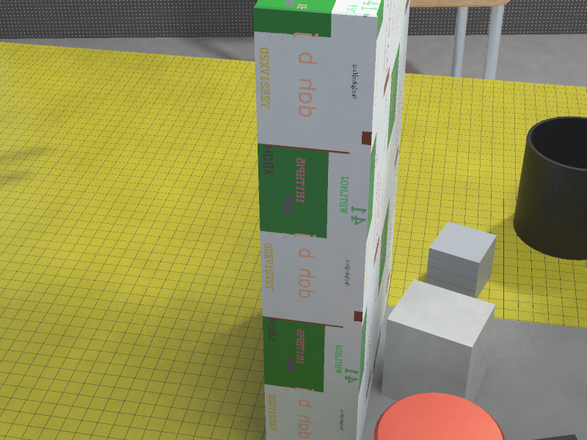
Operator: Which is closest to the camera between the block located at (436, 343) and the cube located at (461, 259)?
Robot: block
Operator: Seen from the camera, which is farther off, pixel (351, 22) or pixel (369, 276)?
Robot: pixel (369, 276)
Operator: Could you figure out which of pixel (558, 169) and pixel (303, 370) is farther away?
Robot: pixel (558, 169)
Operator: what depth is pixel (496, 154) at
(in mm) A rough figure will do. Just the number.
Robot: 920
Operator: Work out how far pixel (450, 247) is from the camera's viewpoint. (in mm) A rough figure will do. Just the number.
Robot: 726
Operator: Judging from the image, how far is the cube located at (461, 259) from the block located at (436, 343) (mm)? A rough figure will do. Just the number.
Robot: 132
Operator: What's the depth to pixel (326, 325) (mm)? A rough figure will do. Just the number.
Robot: 522
